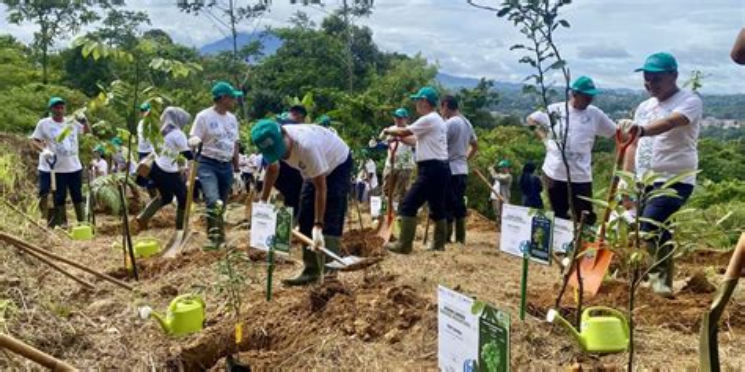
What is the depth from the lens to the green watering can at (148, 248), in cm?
621.9
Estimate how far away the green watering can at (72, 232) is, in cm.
725.8
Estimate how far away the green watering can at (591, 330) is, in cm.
291.8
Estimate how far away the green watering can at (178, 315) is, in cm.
381.2
